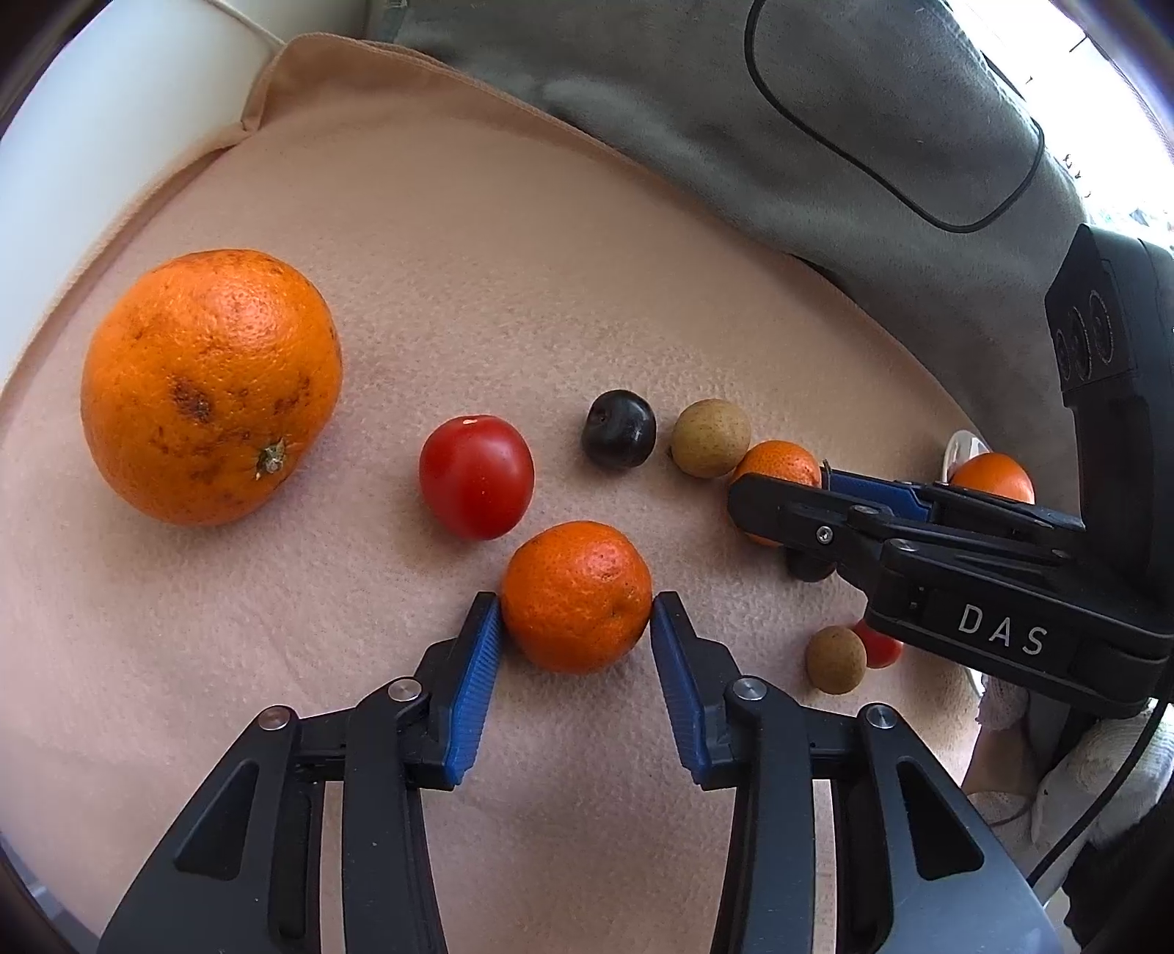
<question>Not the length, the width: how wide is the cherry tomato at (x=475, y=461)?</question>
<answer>3.0 cm, roughly.</answer>
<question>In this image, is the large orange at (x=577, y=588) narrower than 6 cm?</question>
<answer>Yep</answer>
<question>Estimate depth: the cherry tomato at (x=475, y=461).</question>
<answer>About 10.8 cm from the camera.</answer>
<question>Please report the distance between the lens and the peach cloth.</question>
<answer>Roughly 15.6 cm from the viewpoint.</answer>
